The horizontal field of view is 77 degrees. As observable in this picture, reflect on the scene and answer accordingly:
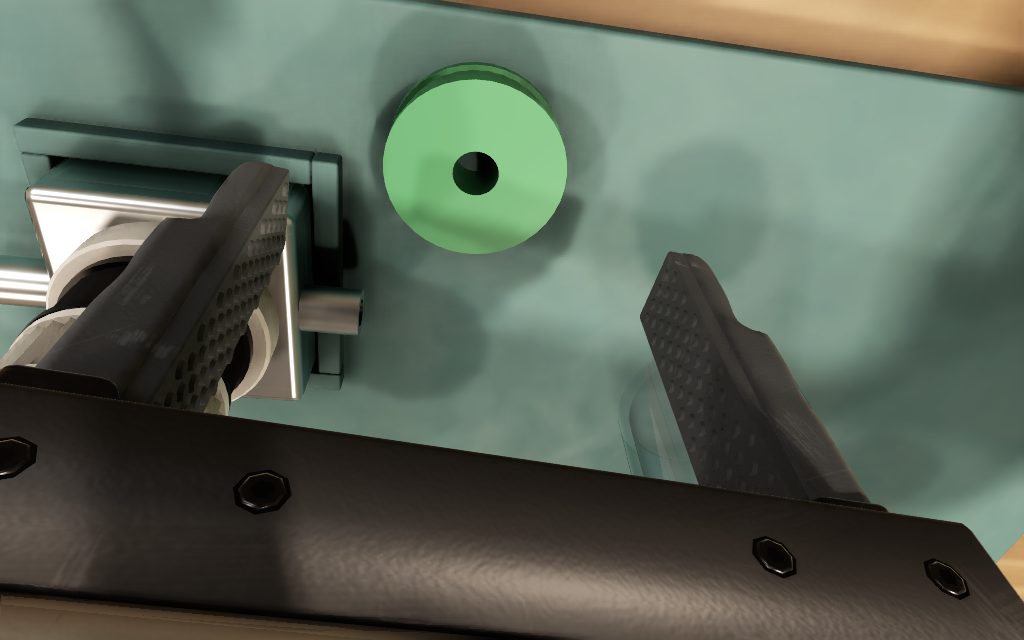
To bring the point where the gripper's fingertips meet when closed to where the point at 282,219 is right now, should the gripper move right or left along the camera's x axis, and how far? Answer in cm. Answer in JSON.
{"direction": "left", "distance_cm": 4.2}

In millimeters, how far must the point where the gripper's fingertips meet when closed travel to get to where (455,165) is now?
54

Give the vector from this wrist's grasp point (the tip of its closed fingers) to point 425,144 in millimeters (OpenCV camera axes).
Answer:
(-16, -32, 27)

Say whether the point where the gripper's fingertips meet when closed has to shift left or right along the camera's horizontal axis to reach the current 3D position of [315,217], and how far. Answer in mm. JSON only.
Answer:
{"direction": "left", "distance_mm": 53}

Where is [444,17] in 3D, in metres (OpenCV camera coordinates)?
(-0.018, -0.082, 0.177)

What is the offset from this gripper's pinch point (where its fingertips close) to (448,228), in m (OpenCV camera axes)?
(-0.011, -0.011, 0.042)

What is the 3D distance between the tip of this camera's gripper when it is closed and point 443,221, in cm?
4.5

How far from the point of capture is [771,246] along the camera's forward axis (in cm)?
22.3

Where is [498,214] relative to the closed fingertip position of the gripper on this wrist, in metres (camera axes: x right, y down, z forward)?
(0.004, -0.015, 0.040)

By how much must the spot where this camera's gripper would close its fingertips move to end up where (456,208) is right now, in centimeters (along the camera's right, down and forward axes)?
(-0.9, -1.6, 3.9)

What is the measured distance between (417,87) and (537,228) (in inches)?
2.08

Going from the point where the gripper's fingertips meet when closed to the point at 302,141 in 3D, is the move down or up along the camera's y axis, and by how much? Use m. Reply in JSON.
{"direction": "up", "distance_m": 0.037}

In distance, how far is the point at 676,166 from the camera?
0.672 ft

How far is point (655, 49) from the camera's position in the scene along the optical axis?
0.604ft

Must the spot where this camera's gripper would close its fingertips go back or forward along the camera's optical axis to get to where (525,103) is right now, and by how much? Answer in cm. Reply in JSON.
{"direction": "forward", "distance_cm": 2.2}

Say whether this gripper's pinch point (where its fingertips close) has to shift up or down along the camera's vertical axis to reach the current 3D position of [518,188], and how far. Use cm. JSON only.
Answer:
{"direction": "up", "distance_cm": 2.1}

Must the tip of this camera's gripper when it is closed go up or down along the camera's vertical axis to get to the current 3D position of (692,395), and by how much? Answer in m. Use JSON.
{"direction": "down", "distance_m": 0.032}

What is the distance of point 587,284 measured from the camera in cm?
22.9

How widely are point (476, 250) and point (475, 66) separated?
0.172 ft

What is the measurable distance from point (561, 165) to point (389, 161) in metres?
0.048
